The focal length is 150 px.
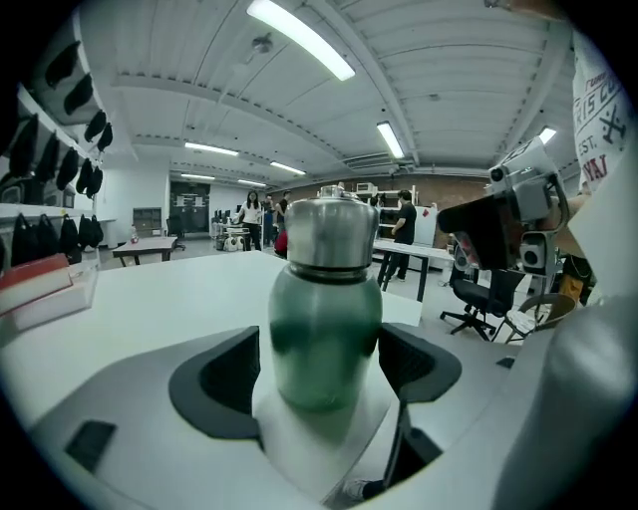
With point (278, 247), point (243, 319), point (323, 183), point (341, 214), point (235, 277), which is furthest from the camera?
point (323, 183)

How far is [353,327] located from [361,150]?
4.352 meters

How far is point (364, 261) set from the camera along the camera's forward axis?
0.086 meters

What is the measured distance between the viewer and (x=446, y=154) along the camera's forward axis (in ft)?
8.271

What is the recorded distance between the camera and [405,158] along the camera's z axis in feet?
10.286

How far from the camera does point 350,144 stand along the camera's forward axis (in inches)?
123.05

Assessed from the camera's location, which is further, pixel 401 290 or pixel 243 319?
pixel 401 290

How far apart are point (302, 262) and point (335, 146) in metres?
4.221

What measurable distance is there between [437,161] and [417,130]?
1.443 meters

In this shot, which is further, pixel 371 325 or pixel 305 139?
pixel 305 139

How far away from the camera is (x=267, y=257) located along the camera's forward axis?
0.496m

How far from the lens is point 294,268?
0.068 m

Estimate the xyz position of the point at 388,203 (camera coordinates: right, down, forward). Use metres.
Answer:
(1.782, -1.312, 3.637)

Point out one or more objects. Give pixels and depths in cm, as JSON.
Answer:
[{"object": "green bottle", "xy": [324, 328], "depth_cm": 5.9}, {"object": "steel lid", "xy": [326, 234], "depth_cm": 6.3}]

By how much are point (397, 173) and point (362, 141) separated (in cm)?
132.6

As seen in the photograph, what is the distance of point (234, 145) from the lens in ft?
10.340

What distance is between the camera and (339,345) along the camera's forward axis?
60 mm

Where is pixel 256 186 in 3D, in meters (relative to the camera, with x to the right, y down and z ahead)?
(-2.542, -2.689, 5.479)
